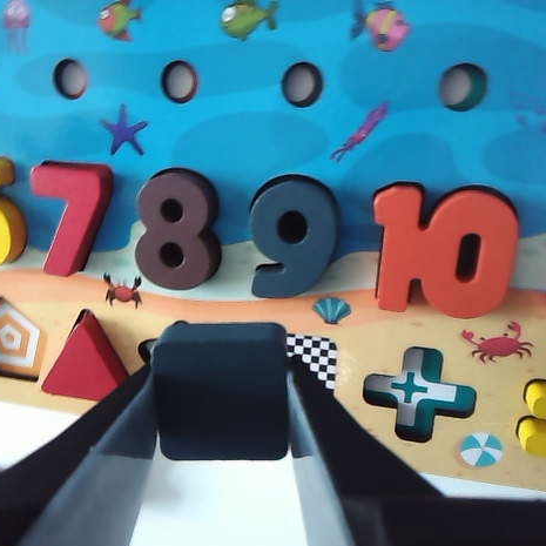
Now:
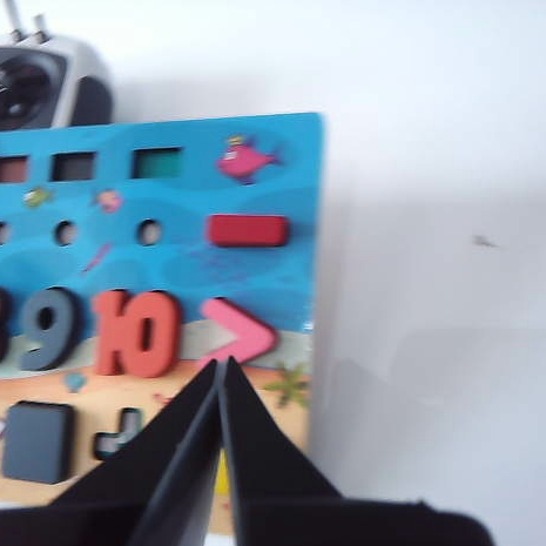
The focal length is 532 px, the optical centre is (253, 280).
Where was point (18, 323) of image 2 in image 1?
[234, 227]
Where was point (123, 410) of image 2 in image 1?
[409, 349]
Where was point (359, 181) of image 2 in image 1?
out of view
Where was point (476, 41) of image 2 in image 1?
out of view
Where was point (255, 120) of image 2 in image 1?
out of view
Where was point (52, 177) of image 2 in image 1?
out of view
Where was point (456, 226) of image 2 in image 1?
out of view
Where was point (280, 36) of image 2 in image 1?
out of view
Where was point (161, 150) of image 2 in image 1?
out of view
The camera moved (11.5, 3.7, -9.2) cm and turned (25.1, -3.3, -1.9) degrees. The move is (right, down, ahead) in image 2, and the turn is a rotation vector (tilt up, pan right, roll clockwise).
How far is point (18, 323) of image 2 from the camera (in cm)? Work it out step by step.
Same point in image 1: (234, 227)
Lens distortion: small
With the camera's turn undone = (234, 227) rotated by (-25.1, 3.3, 1.9) degrees = (263, 467)
Shift in x = 263 - 18 = 245 px
Pixels from centre = 263 - 253 = 10 px
Depth = (focal length · move right - pixels from centre · move ahead) / shift = (532 · 11.5 - 10 · (-9.2)) / 245 = (6118 - (-92)) / 245 = 6210 / 245 = 25.3 cm
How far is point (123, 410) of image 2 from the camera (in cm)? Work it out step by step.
Same point in image 1: (409, 349)
Lens distortion: small
With the camera's turn undone = (409, 349) rotated by (-25.1, 3.3, 1.9) degrees = (468, 631)
Shift in x = 468 - 123 = 345 px
Pixels from centre = 468 - 253 = 215 px
Depth = (focal length · move right - pixels from centre · move ahead) / shift = (532 · 11.5 - 215 · (-9.2)) / 345 = (6118 - (-1978)) / 345 = 8096 / 345 = 23.5 cm
